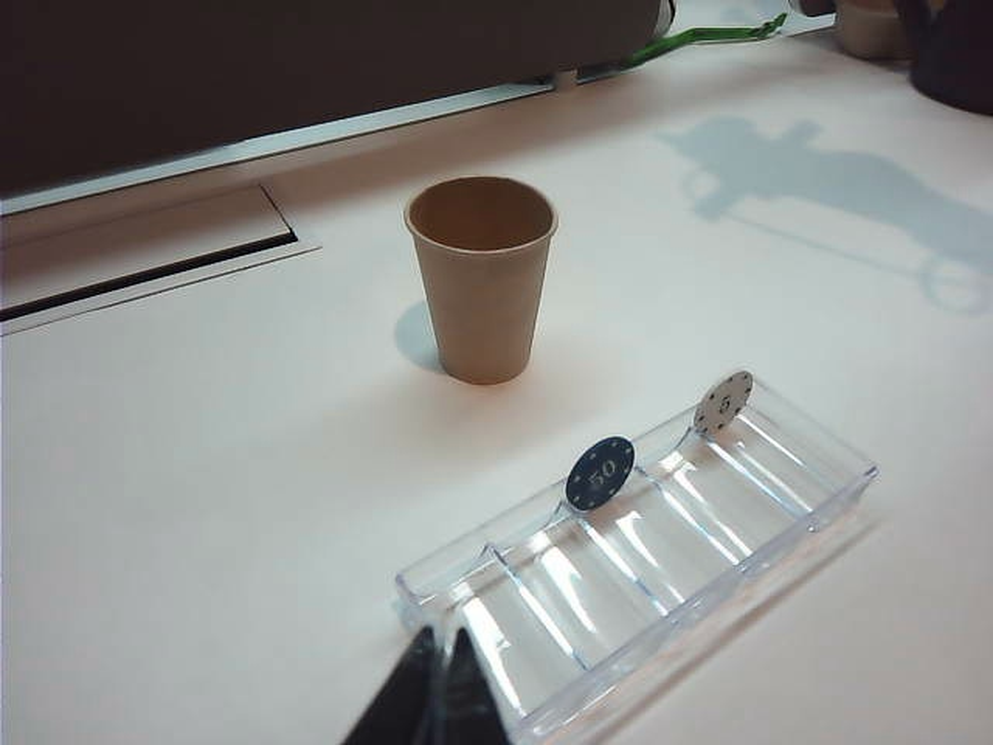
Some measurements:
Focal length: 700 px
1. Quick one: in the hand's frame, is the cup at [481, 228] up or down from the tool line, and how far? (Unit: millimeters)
36 millimeters down
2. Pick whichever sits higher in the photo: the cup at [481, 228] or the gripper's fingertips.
the cup at [481, 228]
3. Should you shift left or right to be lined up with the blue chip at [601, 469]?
right
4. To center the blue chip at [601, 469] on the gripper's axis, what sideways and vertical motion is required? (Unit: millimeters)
47 millimeters to the right, 106 millimeters down
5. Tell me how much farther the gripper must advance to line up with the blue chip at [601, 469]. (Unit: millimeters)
around 185 millimeters
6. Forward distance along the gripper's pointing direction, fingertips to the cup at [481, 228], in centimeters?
around 30.5 centimeters
